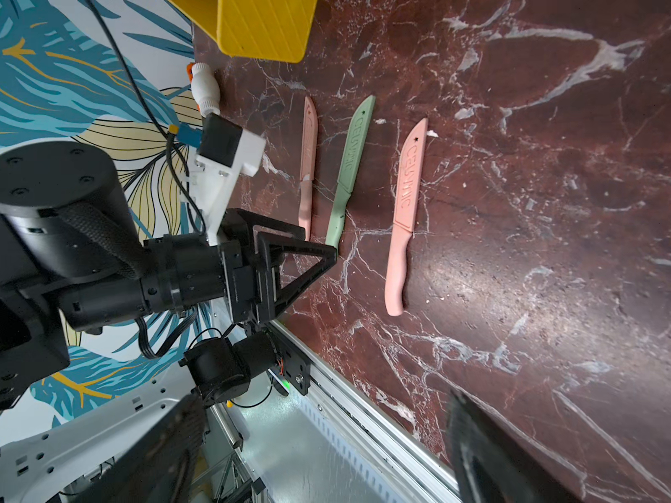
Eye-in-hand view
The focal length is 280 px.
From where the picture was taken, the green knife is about 268 millimetres away.
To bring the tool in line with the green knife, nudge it right.
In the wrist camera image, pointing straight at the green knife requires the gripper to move up.
